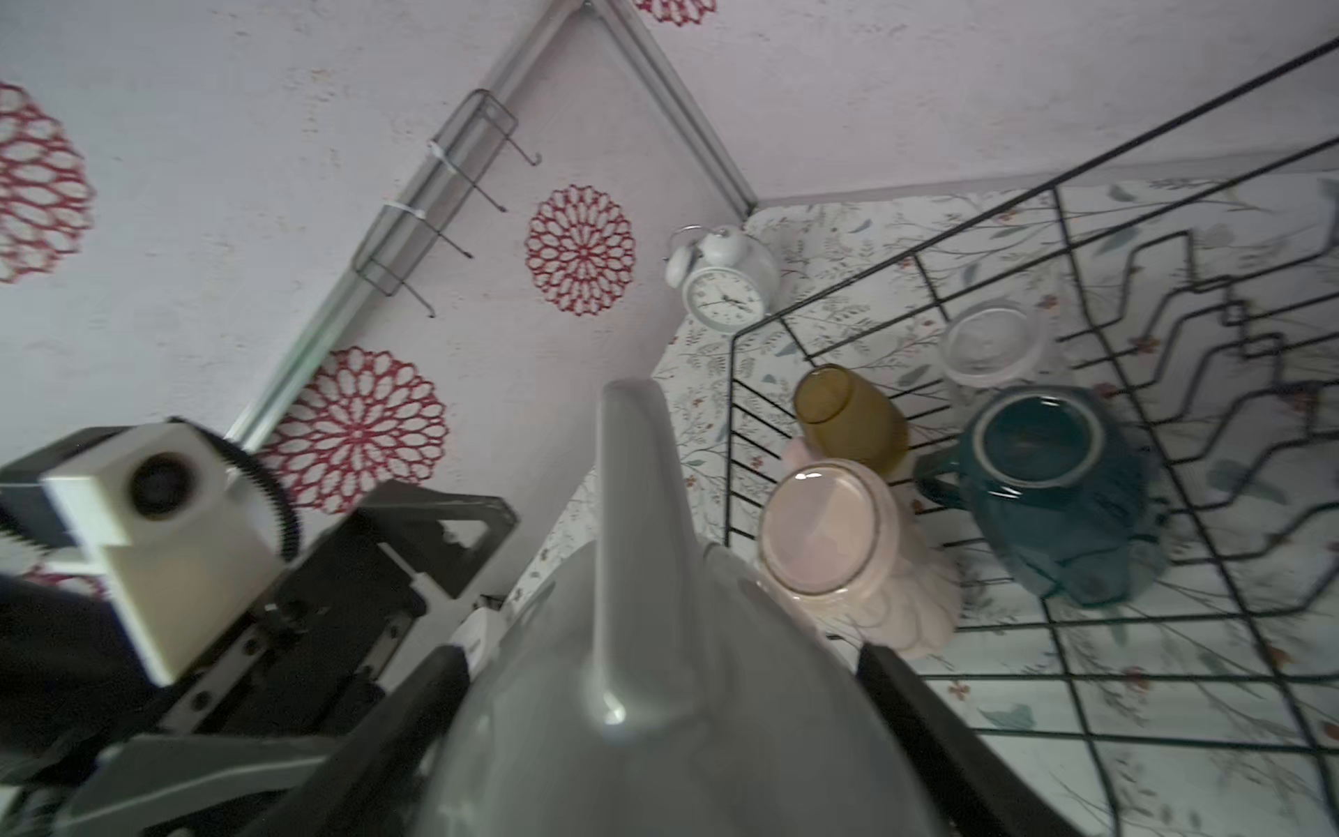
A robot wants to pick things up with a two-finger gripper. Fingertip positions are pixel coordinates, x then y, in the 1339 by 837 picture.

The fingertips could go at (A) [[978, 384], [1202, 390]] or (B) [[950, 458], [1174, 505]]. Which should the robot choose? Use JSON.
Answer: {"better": "B", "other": "slips"}

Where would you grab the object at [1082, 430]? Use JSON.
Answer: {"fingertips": [[944, 500], [1168, 451]]}

